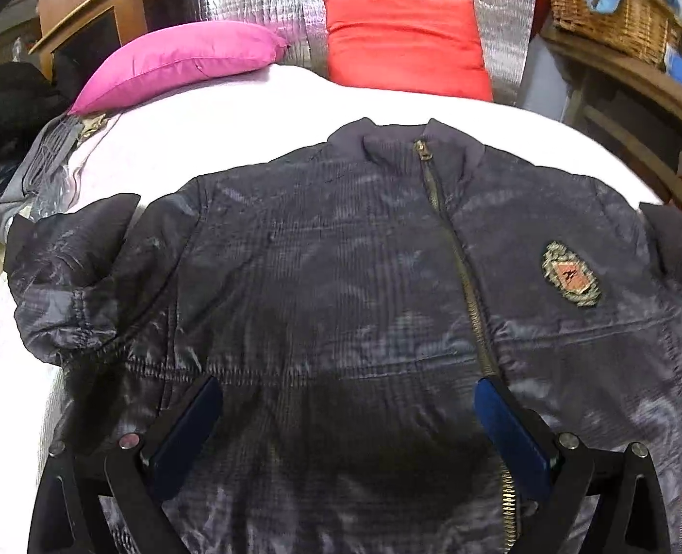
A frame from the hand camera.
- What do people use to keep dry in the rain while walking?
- An umbrella or raincoat
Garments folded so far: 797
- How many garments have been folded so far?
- So far, 797 garments have been folded.
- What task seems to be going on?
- Folding a jacket
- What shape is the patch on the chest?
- The patch is roughly oval, like a crest.
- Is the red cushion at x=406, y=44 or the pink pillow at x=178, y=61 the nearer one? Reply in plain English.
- The pink pillow is nearer.
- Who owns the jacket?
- I can't tell who owns it from the photo.
